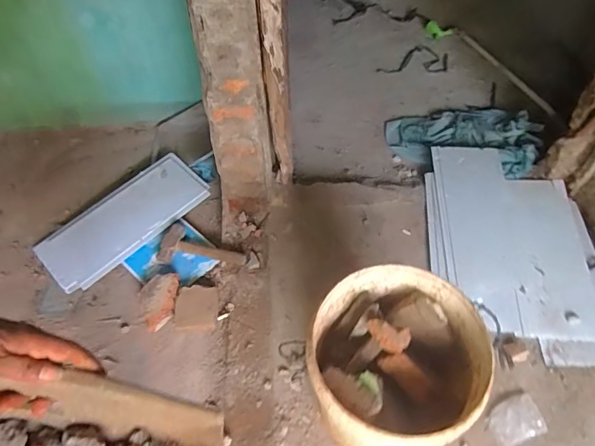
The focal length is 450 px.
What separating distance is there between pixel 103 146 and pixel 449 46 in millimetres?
1389

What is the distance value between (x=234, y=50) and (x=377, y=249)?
2.173 ft

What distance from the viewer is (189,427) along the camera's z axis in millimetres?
415

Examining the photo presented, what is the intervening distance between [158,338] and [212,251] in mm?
266

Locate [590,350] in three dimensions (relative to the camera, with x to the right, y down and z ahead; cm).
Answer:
(69.8, 30.5, 107.5)

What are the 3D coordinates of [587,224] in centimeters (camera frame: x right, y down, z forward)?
(81.3, 0.5, 127.1)

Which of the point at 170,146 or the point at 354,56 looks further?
the point at 354,56

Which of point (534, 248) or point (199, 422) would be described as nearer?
point (199, 422)

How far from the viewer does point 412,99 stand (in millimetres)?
1687

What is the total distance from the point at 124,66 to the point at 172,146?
1.041 feet

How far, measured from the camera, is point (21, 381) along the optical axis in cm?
41.8

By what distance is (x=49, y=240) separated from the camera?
129.2 cm

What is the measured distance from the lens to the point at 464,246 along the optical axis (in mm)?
1279

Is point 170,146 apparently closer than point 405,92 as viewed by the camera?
Yes

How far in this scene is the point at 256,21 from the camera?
0.898 metres

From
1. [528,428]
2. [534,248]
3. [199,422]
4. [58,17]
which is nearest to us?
[199,422]

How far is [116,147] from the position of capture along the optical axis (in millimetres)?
1521

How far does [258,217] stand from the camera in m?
1.310

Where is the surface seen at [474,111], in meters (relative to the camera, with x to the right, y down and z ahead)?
(0.623, -0.394, 1.599)

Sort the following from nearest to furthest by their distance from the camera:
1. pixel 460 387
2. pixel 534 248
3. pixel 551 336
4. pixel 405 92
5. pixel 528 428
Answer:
pixel 460 387, pixel 528 428, pixel 551 336, pixel 534 248, pixel 405 92

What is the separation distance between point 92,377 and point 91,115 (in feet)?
4.546

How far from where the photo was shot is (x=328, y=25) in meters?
1.916

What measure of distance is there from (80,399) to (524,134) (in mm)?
1494
